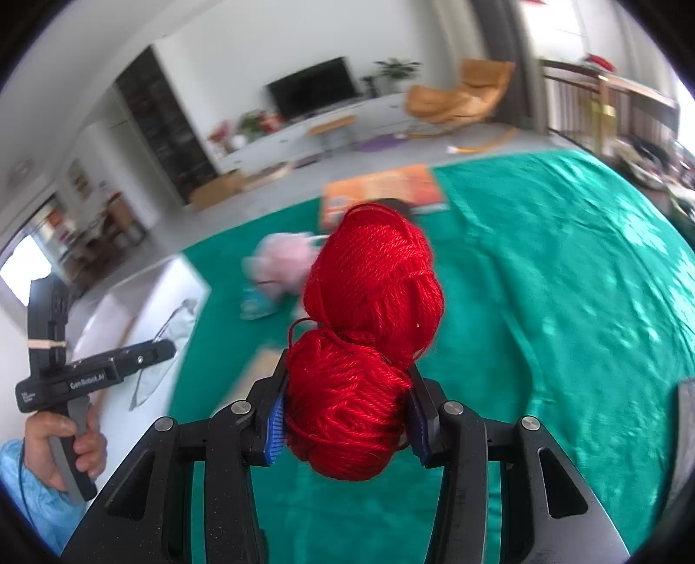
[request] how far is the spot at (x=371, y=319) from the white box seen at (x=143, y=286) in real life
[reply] 547 mm
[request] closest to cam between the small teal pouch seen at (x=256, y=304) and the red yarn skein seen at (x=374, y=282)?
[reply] The red yarn skein
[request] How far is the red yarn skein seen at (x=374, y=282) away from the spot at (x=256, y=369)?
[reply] 263 mm
